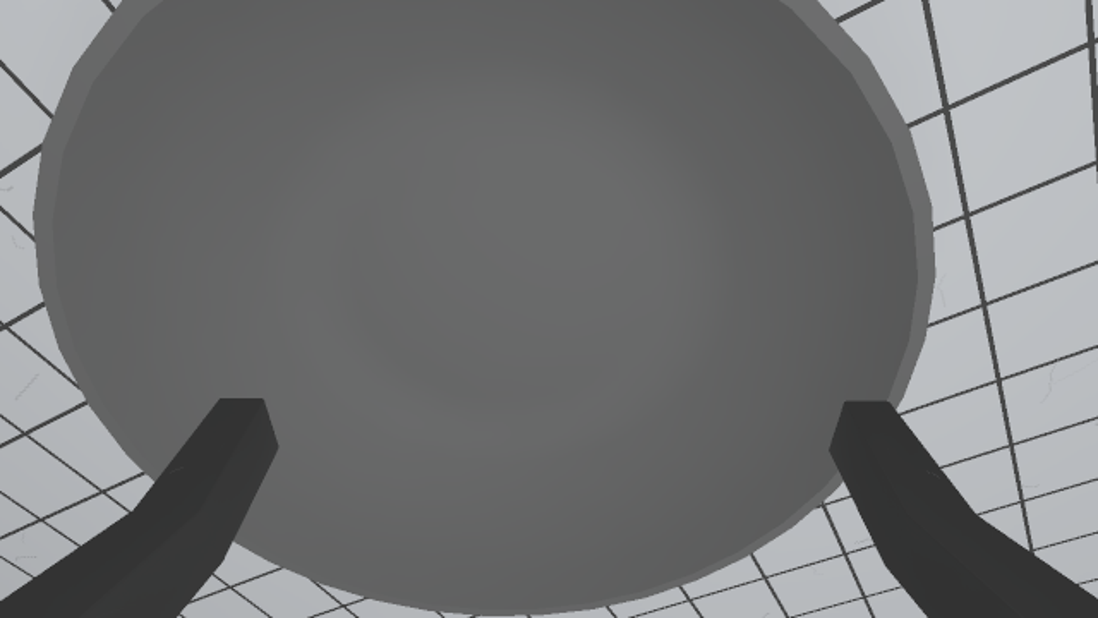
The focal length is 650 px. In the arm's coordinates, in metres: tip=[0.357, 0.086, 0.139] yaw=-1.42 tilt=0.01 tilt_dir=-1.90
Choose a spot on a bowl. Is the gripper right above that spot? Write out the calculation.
Bowl: pixel (489, 277)
Going straight down, the gripper lands at: (551, 286)
Offset right in the picture ≈ -0.015 m
Offset up in the picture ≈ 0.003 m
Picture right, in the arm's axes = (cos(yaw), sin(yaw)) = (cos(-1.42), sin(-1.42)) = (0.150, -0.989)
Picture up, in the arm's axes = (-sin(yaw), cos(yaw)) = (0.989, 0.150)
Move = offset right * picture right + offset up * picture up = -0.015 * (0.150, -0.989) + 0.003 * (0.989, 0.150) = (0.001, 0.015) m
Target = tip + move = (0.357, 0.086) + (0.001, 0.015) = (0.358, 0.101) m
Length of the move = sqrt(0.001^2 + 0.015^2) = 0.015 m
Lined up (within 0.02 m)? 0.015 < 0.02, so yes
